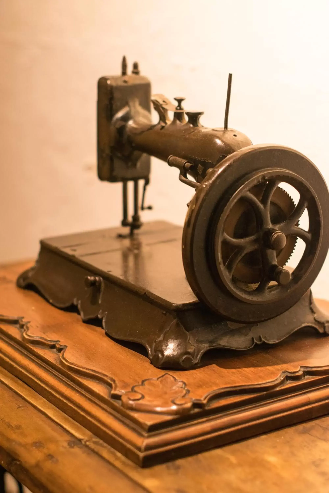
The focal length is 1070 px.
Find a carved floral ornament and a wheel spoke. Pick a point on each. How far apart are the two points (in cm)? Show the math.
Carved floral ornament: pixel (159, 396), depth ≈ 104.5 cm
Wheel spoke: pixel (268, 198), depth ≈ 109.4 cm
Difference in the image plane ≈ 22.5 cm
Depth difference = 109.4 − 104.5 = 4.9 cm
Straight-line distance = √(difference in the image plane² + depth difference²) = √(22.5² + 4.9²) = 23.0 cm
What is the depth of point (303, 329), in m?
1.211
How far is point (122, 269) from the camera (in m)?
1.244
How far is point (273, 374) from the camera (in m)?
1.098
